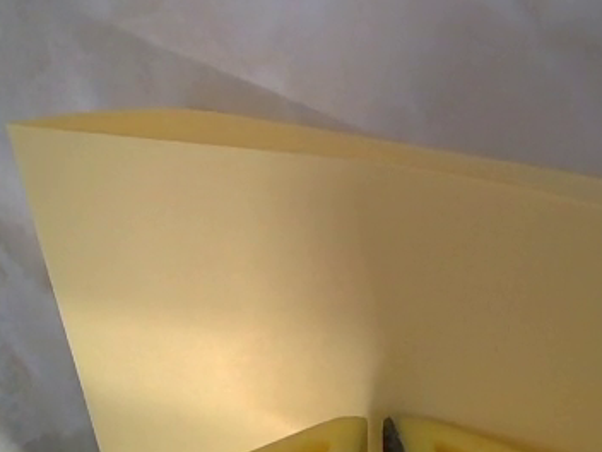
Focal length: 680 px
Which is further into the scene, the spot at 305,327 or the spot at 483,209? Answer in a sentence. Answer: Of the spot at 305,327 and the spot at 483,209, the more distant from the viewpoint is the spot at 305,327.
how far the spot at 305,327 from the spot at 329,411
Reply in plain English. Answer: Straight-line distance, the spot at 305,327 to the spot at 329,411: 0.013 m.
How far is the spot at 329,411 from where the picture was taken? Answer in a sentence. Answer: The range from the camera to the spot at 329,411 is 0.093 m.
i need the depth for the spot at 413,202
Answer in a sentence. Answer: The estimated depth of the spot at 413,202 from the camera is 0.073 m.
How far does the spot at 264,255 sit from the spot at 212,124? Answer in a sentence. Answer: Taking depth into account, the spot at 212,124 and the spot at 264,255 are 0.020 m apart.
